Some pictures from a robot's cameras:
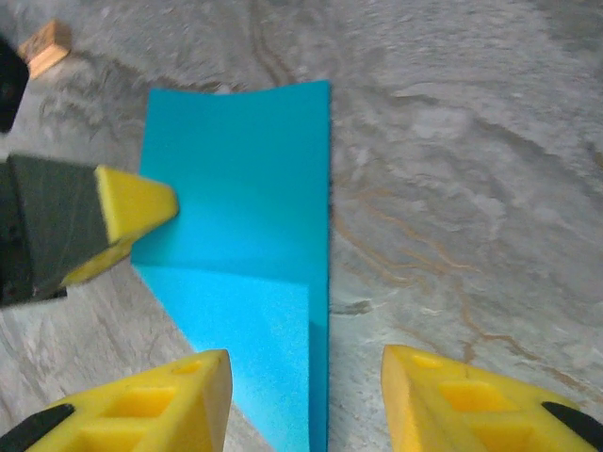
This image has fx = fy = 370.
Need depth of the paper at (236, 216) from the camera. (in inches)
7.4 inches
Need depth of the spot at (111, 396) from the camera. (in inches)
2.7 inches
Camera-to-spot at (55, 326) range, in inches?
10.8 inches
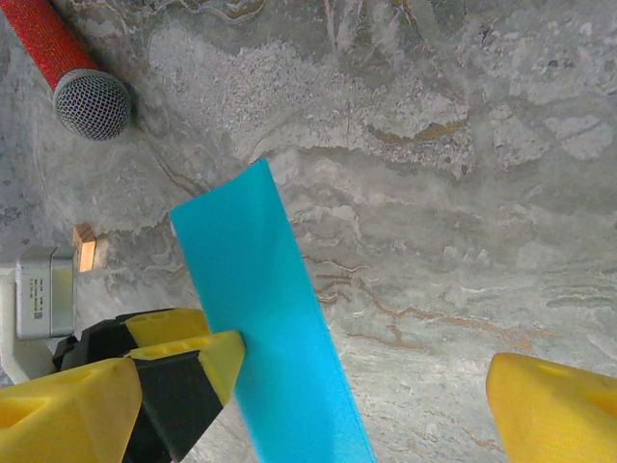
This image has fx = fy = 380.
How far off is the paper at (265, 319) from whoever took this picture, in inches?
8.8 inches
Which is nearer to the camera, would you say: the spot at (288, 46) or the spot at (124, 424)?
The spot at (124, 424)
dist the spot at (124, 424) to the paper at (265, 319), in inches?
5.4 inches
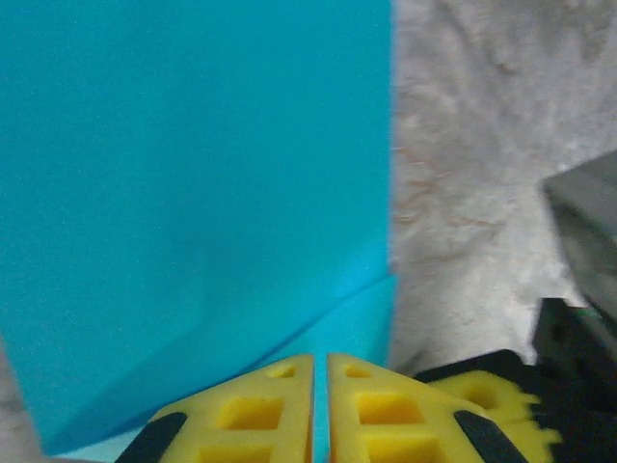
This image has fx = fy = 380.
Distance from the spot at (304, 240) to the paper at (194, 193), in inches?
1.3 inches
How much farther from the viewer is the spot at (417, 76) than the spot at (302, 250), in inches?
1.0 inches
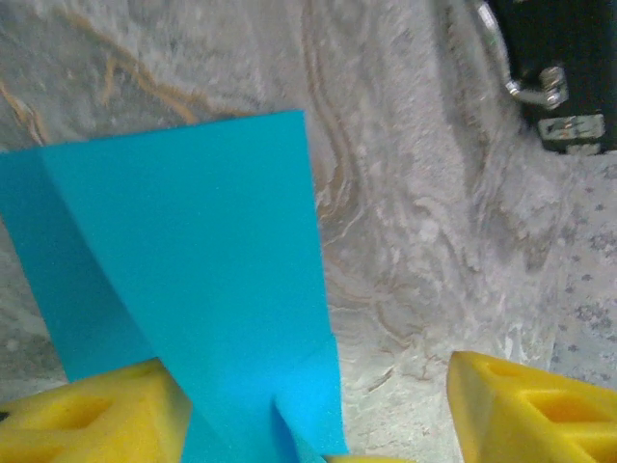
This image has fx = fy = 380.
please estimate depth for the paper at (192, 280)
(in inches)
4.7 inches
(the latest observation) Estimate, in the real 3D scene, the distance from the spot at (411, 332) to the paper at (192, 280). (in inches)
6.2 inches
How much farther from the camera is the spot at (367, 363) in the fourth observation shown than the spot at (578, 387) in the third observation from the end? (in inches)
5.2 inches
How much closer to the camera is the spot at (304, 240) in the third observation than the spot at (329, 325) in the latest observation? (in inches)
3.0 inches
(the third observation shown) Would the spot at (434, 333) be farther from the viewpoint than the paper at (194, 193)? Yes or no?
Yes
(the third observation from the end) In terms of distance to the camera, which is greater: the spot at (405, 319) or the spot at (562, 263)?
The spot at (405, 319)
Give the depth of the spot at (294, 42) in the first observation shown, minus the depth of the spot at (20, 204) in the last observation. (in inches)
4.8 inches
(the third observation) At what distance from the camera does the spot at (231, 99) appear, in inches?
3.1 inches
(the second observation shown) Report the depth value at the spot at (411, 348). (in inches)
6.4 inches
